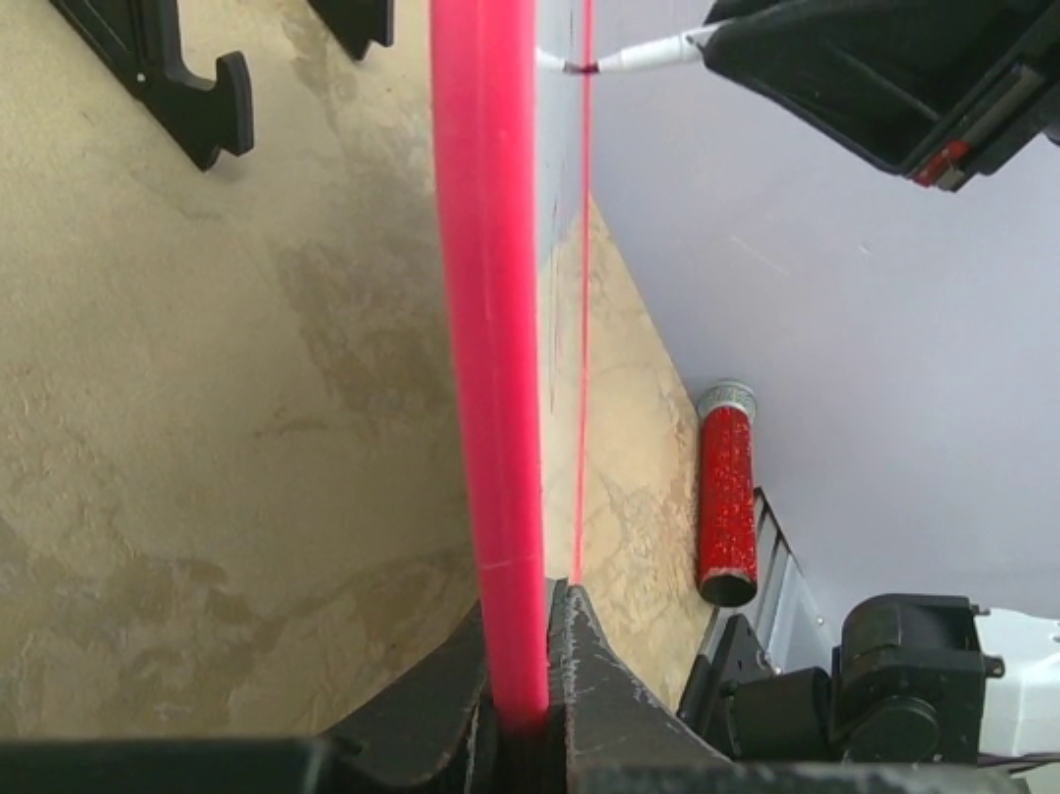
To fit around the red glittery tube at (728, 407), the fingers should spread 3.8 centimetres.
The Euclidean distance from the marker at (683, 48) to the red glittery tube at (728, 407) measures 41.3 centimetres.
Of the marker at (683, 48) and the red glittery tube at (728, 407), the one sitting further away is the red glittery tube.
